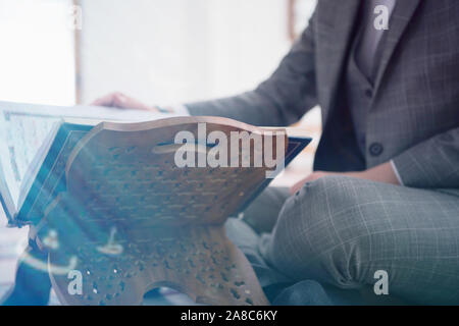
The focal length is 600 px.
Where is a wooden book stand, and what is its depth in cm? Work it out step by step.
Position in the image: (150, 217)
Opposite edges: (44, 217), (254, 193)
Apparent size = √((254 − 44)² + (217 − 193)²) = 211 px
True size ≈ 23.0 cm
Distance from the camera = focal length × true size ÷ apparent size = 600 × 23.0 ÷ 211 = 65.4 cm
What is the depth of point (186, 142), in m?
0.585
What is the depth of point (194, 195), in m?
0.658
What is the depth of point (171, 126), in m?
0.555
